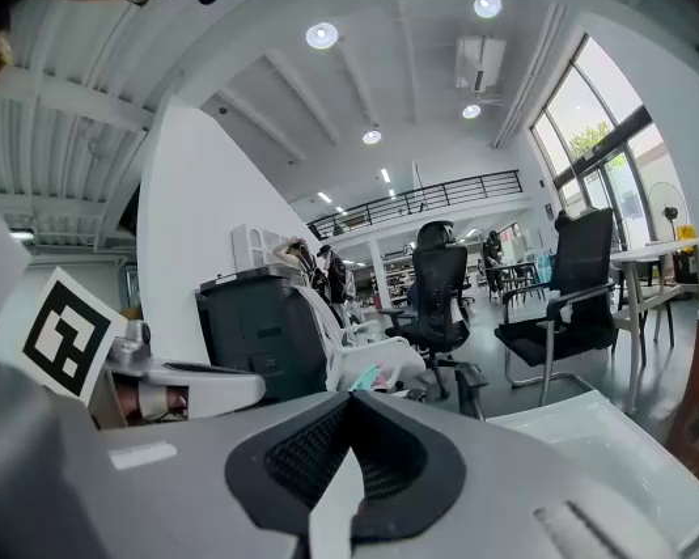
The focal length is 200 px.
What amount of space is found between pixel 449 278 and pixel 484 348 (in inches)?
43.69

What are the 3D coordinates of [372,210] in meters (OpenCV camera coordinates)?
(0.744, -2.284, 6.307)

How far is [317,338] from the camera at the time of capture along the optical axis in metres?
1.178

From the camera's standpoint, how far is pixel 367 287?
6281mm

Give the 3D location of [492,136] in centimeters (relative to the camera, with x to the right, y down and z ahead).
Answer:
(410.1, -422.7, 431.6)

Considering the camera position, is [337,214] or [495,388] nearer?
[495,388]

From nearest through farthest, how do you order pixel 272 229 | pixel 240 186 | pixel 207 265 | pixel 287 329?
1. pixel 287 329
2. pixel 207 265
3. pixel 240 186
4. pixel 272 229

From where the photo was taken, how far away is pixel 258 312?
36.08 inches

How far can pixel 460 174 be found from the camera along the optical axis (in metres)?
5.077

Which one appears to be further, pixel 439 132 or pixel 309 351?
pixel 439 132

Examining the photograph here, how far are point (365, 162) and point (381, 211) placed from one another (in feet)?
5.205

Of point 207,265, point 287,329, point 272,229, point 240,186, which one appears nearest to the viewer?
point 287,329

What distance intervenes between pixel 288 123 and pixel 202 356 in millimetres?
6085

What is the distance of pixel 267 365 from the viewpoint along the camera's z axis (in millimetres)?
890

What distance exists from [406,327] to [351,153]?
5.818 m

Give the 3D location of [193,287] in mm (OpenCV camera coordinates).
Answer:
(-846, 30, 908)

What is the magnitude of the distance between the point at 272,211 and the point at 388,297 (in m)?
4.099

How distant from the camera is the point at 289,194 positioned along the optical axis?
6215 mm

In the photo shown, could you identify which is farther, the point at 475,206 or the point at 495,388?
the point at 475,206

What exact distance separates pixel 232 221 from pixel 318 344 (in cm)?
206.3

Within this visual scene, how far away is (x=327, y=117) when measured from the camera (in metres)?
4.590

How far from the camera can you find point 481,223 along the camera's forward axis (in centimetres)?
513.9

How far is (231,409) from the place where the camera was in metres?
0.125
